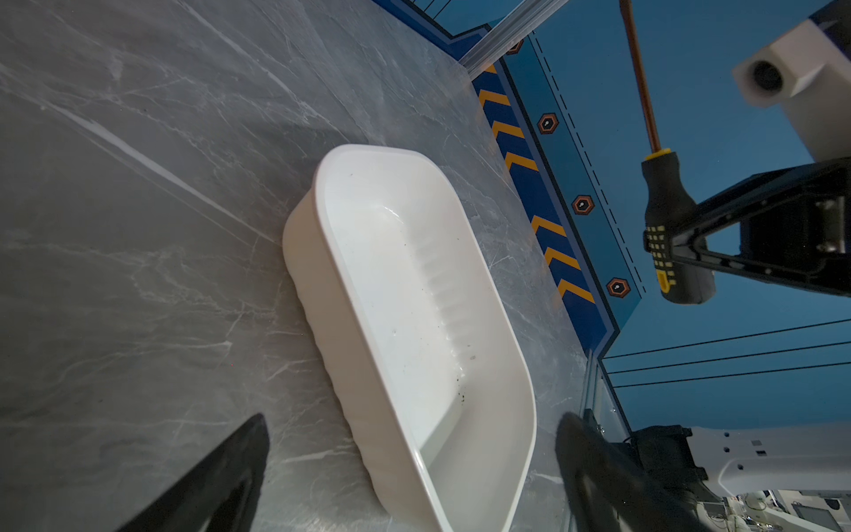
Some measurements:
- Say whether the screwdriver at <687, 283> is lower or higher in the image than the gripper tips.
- The screwdriver at <687, 283> is higher in the image.
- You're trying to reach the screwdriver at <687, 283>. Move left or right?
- From the hand's current position, the screwdriver at <687, 283> is to the right.
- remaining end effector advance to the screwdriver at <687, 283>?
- The approach depth from the fingertips to the screwdriver at <687, 283> is about 4.3 inches.
